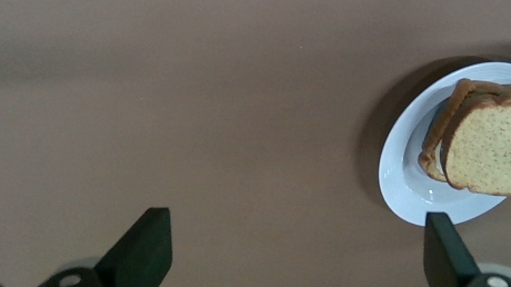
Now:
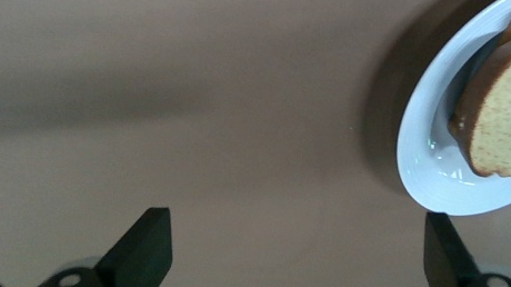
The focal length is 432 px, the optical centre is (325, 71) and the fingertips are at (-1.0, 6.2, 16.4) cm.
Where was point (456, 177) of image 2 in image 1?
[427, 197]
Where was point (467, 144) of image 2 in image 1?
[443, 162]
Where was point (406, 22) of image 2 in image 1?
[387, 87]
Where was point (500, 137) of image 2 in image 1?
[468, 161]
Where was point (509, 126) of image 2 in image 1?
[474, 154]
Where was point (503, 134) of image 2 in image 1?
[470, 159]
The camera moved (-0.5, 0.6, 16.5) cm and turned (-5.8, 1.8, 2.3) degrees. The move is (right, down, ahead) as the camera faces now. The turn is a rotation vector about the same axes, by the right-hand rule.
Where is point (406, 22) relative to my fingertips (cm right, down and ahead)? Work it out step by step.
Same point in image 1: (387, 87)
Lens distortion: small
Without the rotation = (387, 87) rotated by (5.8, -1.8, -2.3) degrees = (373, 41)
Parallax in x = 373 - 406 = -33 px
Pixels from centre = 373 - 325 = 48 px
Depth = (focal length * move right - pixels from centre * move ahead) / parallax = (432 * (-0.5) - 48 * 16.5) / (-33) = (-216 - 792) / (-33) = -1008 / (-33) = 30.5 cm
Right of the camera = (x - centre x) * depth / focal length = (406 - 325) * 30.5 / 432 = 5.7 cm
Down from the camera = (y - centre y) * depth / focal length = (22 - 71) * 30.5 / 432 = -3.5 cm
Offset = (right, down, depth) - fingertips = (5.7, -3.5, 30.5) - (-1.0, 6.2, 16.4) = (6.7, -9.7, 14.1) cm
Would the fingertips close on that exact spot? no
